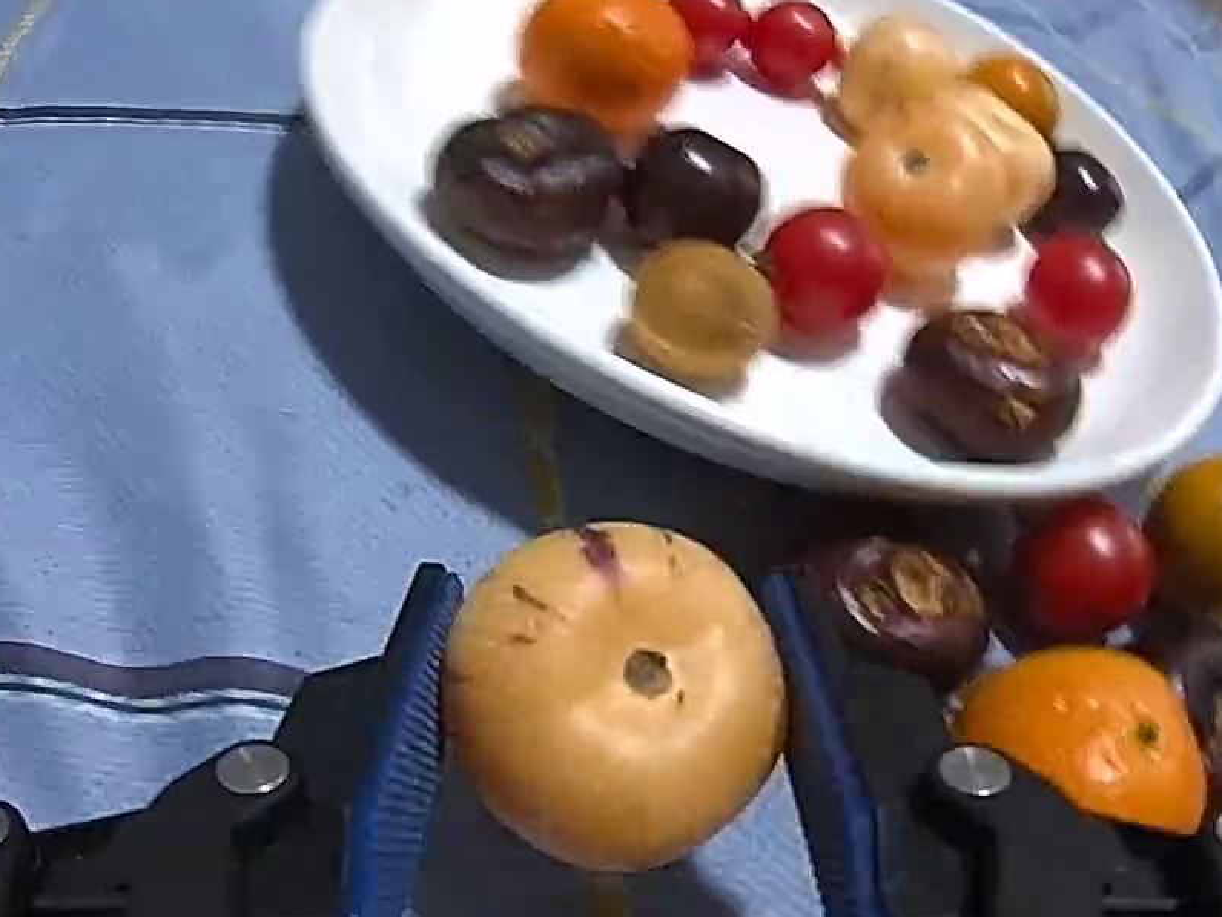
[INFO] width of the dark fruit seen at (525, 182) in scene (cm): 4
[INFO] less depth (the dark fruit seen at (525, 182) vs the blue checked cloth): blue checked cloth
